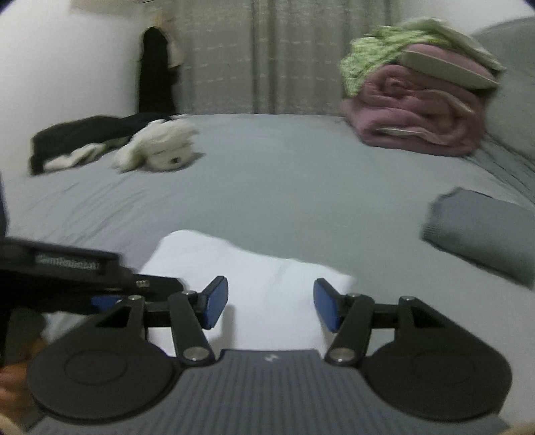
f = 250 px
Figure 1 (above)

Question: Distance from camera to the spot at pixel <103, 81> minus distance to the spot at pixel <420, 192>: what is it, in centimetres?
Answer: Roughly 110.5cm farther from the camera.

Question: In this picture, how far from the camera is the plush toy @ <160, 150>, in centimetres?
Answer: I'd estimate 52.7cm.

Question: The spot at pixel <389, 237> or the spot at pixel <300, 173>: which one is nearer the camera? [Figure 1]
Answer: Should be the spot at pixel <389, 237>.

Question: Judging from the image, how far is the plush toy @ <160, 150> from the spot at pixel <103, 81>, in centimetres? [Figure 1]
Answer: ~188.0cm

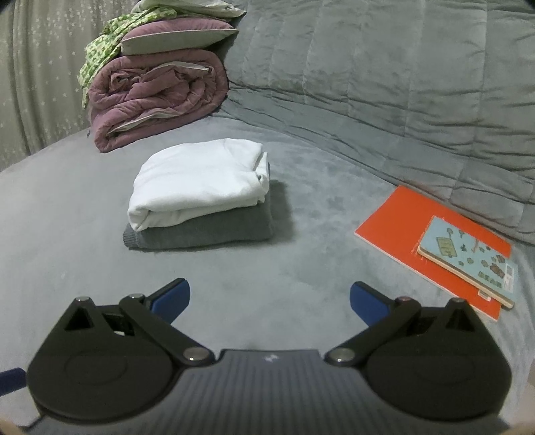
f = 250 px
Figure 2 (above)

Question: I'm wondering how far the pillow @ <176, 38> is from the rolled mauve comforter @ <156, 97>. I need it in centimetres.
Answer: Looks like 21.3cm.

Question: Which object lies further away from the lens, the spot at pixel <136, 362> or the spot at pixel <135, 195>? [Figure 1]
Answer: The spot at pixel <135, 195> is farther.

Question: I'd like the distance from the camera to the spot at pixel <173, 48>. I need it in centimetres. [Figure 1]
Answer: Roughly 187.6cm.

